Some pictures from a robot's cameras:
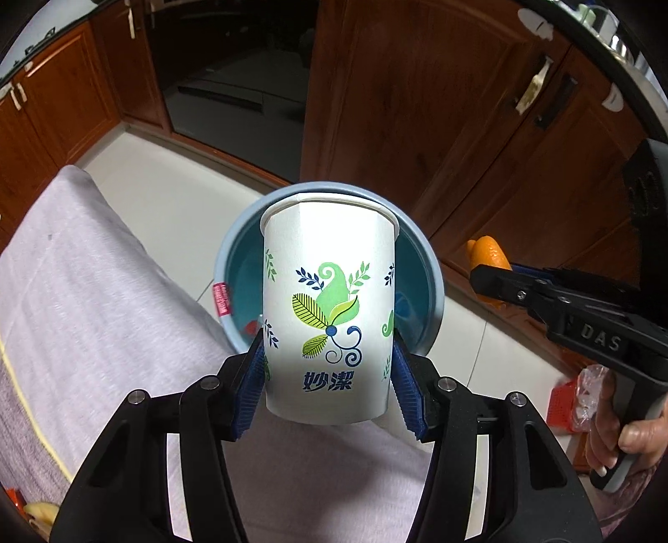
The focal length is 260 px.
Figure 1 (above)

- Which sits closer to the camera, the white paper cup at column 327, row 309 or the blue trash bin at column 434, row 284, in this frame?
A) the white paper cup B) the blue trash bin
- A
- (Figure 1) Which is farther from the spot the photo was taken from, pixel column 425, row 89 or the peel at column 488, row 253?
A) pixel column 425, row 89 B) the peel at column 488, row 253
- A
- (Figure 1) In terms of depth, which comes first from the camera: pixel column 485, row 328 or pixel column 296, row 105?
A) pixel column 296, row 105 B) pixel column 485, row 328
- A
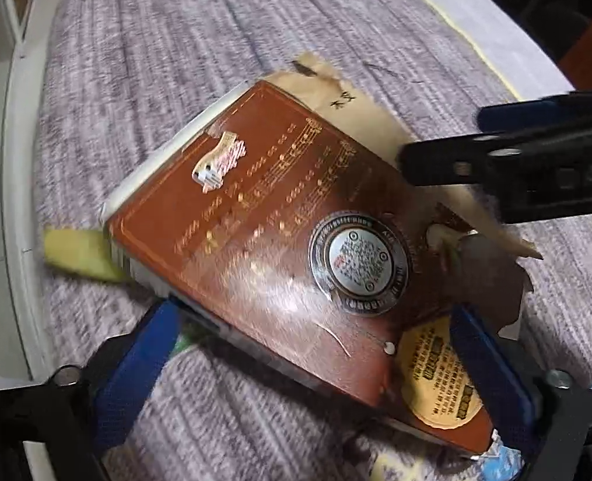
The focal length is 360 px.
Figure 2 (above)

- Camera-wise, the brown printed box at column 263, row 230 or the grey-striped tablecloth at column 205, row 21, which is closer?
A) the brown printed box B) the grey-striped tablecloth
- A
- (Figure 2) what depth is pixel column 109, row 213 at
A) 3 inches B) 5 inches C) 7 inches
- B
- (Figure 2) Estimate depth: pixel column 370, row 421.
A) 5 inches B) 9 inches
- A
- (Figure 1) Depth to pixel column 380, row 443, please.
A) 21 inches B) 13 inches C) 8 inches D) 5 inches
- C
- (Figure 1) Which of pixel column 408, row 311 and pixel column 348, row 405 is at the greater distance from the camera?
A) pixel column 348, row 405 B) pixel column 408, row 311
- B
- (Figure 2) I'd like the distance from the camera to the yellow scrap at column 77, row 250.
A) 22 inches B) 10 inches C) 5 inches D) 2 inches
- C
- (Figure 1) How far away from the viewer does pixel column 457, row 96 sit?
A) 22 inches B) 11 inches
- B
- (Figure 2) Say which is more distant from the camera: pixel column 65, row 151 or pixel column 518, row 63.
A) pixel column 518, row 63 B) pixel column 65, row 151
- A
